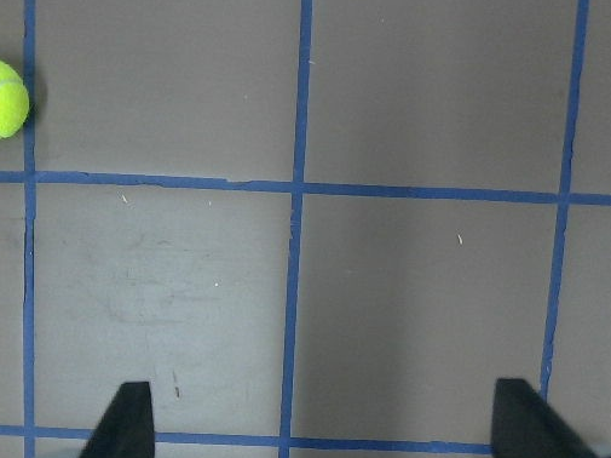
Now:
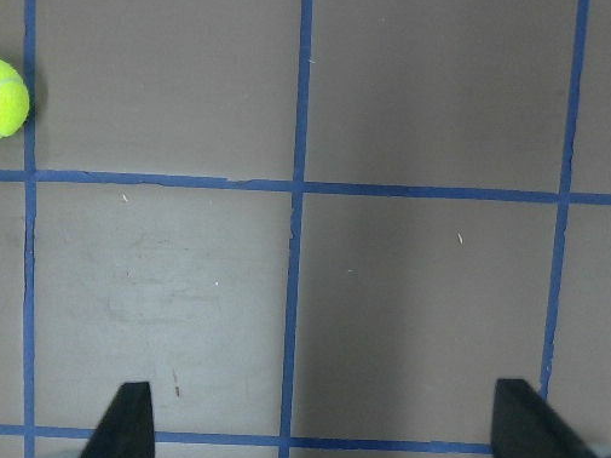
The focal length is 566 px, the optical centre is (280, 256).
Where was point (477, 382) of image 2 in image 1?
[476, 382]
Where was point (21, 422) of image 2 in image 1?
[20, 422]
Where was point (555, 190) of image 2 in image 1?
[555, 191]
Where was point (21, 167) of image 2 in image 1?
[20, 168]
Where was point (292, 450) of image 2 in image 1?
[292, 450]
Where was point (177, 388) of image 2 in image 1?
[176, 388]
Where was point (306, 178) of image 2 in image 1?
[306, 179]
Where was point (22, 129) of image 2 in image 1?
[21, 130]
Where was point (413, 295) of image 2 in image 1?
[412, 295]
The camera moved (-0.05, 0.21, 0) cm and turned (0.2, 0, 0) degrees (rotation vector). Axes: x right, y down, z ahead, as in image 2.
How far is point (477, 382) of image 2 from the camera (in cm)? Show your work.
Same point in image 1: (476, 382)
Lens distortion: small
Corrected for the turn = (476, 382) rotated by (-0.2, 0, 0) degrees = (476, 384)
Shift in y = 384 - 382 = 2 px, too small to triangulate
Depth ≈ 52.6 cm
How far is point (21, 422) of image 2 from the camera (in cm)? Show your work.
Same point in image 1: (20, 422)
Lens distortion: small
Corrected for the turn = (20, 422) rotated by (-0.2, 0, 0) degrees = (20, 424)
Shift in y = 424 - 422 = 2 px, too small to triangulate
Depth ≈ 52.7 cm
